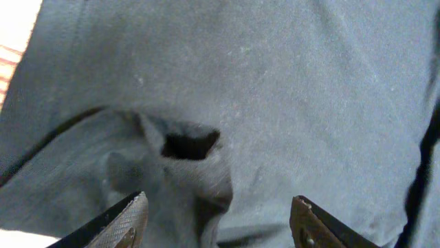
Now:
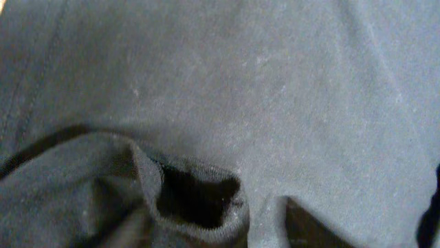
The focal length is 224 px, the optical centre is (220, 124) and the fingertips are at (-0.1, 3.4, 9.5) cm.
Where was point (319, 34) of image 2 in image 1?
[294, 25]
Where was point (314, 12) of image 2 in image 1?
[288, 6]
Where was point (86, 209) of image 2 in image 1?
[105, 177]
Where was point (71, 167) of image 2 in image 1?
[93, 140]
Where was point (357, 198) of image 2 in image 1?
[343, 170]
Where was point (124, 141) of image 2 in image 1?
[133, 112]
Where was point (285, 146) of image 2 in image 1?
[271, 124]
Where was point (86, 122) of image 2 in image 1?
[103, 105]
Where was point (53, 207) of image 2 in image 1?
[80, 175]
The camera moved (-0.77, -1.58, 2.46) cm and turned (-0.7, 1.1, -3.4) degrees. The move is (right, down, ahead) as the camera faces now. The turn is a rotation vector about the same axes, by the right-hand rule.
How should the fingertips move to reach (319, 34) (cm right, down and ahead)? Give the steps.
Match in image 1: (294, 25)
Lens distortion: small
With the camera's turn undone = (294, 25) rotated by (0.7, -1.1, 3.4) degrees = (295, 27)
Shift in x = 295 - 319 = -24 px
Pixels from centre = 295 - 220 = 75 px
Depth = (focal length * move right - pixels from centre * move ahead) / shift = (224 * (-0.77) - 75 * 2.46) / (-24) = (-172.48 - 184.5) / (-24) = -356.98 / (-24) = 14.9 cm
Right of the camera = (x - centre x) * depth / focal length = (319 - 220) * 14.9 / 224 = 6.6 cm
Down from the camera = (y - centre y) * depth / focal length = (34 - 124) * 14.9 / 224 = -6.0 cm
Offset = (right, down, depth) - fingertips = (6.6, -6.0, 14.9) - (-0.1, 3.4, 9.5) = (6.7, -9.4, 5.4) cm
Between the fingers? no
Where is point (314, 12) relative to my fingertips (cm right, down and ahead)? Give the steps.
Match in image 1: (288, 6)
Lens distortion: small
With the camera's turn undone = (288, 6) rotated by (0.7, -1.1, 3.4) degrees = (291, 7)
Shift in x = 291 - 314 = -23 px
Pixels from centre = 291 - 220 = 71 px
Depth = (focal length * move right - pixels from centre * move ahead) / shift = (224 * (-0.77) - 71 * 2.46) / (-23) = (-172.48 - 174.66) / (-23) = -347.14 / (-23) = 15.1 cm
Right of the camera ~ 6.4 cm
Down from the camera ~ -7.7 cm
Offset = (right, down, depth) - fingertips = (6.4, -7.7, 15.1) - (-0.1, 3.4, 9.5) = (6.5, -11.1, 5.6) cm
Between the fingers? no
